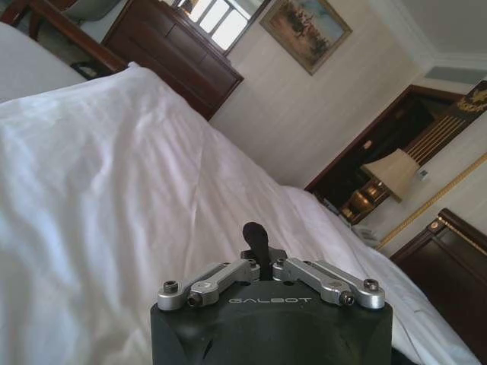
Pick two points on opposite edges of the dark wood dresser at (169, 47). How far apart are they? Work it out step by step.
Real size ≈ 115.1 cm
Opposite edges: (121, 13), (231, 92)
Size in the image = sqrt((231 - 121)^2 + (92 - 13)^2) = 135 px
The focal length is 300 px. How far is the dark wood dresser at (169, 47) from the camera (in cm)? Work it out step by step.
Depth = focal length * real size / size in the image = 300 * 115.1 / 135 = 255.8 cm
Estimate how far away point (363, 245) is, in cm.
162.4
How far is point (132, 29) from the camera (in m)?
2.59
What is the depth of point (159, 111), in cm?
105.9
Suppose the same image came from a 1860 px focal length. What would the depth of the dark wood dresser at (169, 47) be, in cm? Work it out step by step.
Depth = focal length * real size / size in the image = 1860 * 115.1 / 135 = 1585.8 cm
